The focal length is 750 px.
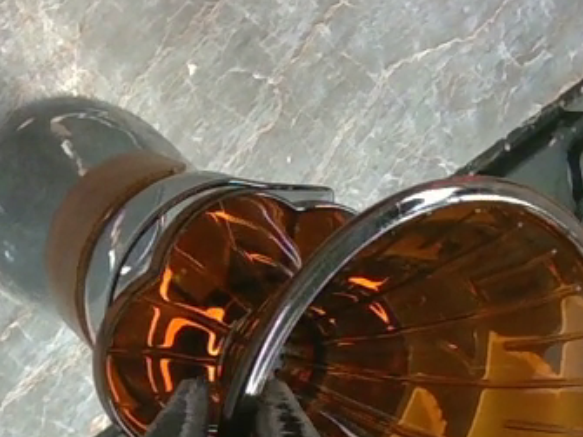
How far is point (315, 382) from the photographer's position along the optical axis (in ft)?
0.68

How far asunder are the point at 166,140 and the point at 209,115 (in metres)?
0.03

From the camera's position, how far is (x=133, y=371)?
17.5 centimetres

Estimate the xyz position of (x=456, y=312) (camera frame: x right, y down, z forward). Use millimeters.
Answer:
(40, 23, 184)

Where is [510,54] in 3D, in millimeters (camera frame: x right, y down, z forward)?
(120, -89, 434)

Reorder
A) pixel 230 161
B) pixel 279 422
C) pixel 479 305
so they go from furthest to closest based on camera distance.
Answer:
1. pixel 230 161
2. pixel 479 305
3. pixel 279 422

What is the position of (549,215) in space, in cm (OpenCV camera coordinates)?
(5.1, 0.0, 15.3)

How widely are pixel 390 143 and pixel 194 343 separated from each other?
250 mm

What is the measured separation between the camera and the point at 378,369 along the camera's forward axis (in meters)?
0.20

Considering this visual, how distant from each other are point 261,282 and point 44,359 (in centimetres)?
17.8

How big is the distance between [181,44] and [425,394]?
19.3 centimetres

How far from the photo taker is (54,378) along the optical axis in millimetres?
321

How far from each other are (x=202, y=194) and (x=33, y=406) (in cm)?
17.7

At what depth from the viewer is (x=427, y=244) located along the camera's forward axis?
168 mm

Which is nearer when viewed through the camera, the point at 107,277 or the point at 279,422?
the point at 279,422

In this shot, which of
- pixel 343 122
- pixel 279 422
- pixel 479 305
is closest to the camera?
pixel 279 422

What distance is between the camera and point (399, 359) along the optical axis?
0.645 ft

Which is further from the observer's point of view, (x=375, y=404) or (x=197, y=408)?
(x=375, y=404)

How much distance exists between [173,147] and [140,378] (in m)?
0.17

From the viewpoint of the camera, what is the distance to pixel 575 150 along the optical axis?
47.7cm

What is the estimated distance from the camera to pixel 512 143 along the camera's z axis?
0.45 meters

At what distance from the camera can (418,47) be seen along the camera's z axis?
0.40 metres

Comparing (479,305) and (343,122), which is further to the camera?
(343,122)
